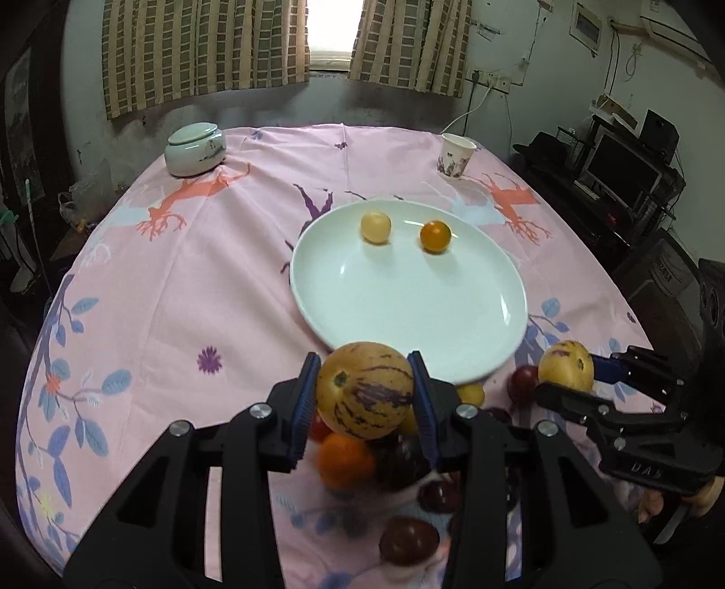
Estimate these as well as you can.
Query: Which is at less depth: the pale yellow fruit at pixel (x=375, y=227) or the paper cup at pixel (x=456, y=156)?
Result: That's the pale yellow fruit.
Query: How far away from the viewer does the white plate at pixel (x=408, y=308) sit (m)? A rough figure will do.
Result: I'd say 0.28 m.
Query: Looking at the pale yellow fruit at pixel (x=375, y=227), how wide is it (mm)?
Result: Roughly 37 mm.
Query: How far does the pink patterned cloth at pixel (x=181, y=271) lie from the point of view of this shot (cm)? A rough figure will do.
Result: 28 cm.
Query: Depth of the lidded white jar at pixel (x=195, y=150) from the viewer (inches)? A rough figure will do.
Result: The depth is 16 in.
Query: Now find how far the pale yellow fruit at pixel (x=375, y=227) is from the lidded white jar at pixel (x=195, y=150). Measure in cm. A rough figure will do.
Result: roughly 39 cm
